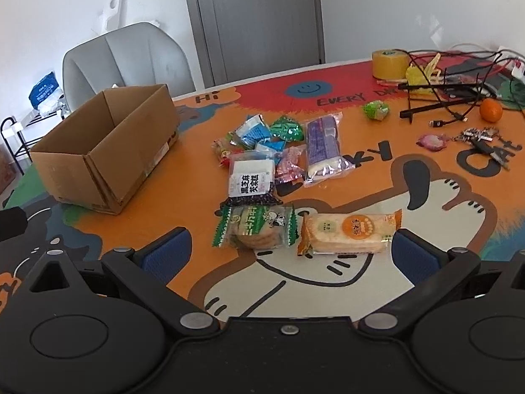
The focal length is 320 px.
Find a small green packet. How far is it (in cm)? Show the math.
Location: (253, 227)
Edge pixels: (217, 227), (297, 227)
Size in pixels = 297 - 217 = 80 px
Physical size ≈ 8.0 cm
Depth = focal length * physical size / size in pixels = 320 * 8.0 / 80 = 32.0 cm
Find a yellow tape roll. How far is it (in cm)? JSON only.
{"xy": [389, 64], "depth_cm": 60.3}
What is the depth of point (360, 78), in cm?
64.5
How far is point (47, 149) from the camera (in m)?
0.37
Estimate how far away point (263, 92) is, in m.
0.63
